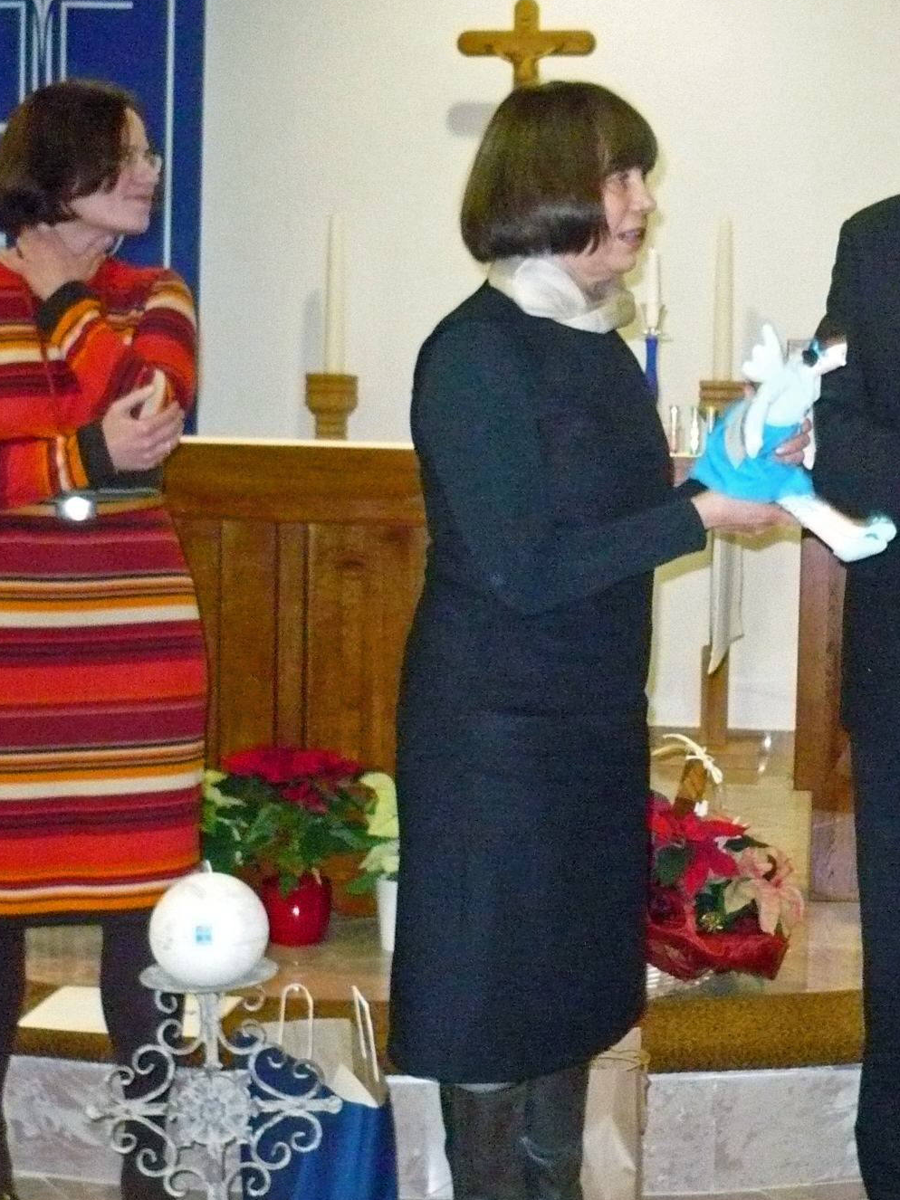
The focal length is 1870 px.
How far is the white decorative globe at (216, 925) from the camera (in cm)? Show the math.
Endpoints: (202, 861), (202, 989)
Physical size ≈ 14.3 cm
Size in pixels = 989 − 861 = 128 px
Distance = focal length × physical size ÷ size in pixels = 1870 × 14.3 ÷ 128 = 208.9 cm
